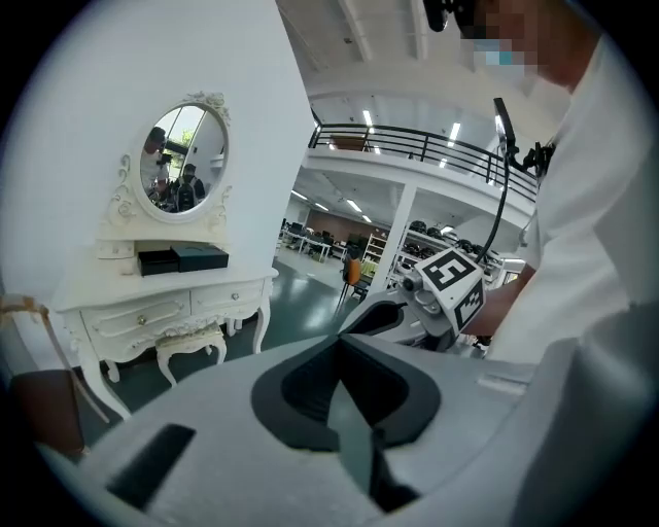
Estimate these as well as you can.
Report the depth value at the spot at x=453, y=219. I need it in meters.
About 3.29 m from the camera.
How far is the spot at x=379, y=162 beyond the spot at x=240, y=322 as seen from the camera in meters?
Close to 1.34 m.
What's the range from the camera to the spot at x=365, y=144 in meters?
Looks like 3.01 m.
For the spot at x=312, y=300 and the spot at x=365, y=244, which is farther from the camera?
The spot at x=365, y=244 is deeper.
Distance of the spot at x=313, y=219 from the lens in meters?
It's 6.52 m away.
what's the real distance the spot at x=453, y=219 to the spot at x=313, y=219
I need it in meters.
5.13 m
I need the actual distance from the spot at x=240, y=322 to the spot at x=365, y=244, not the on-screen one. I need it in meters.
Somewhere around 5.56 m.
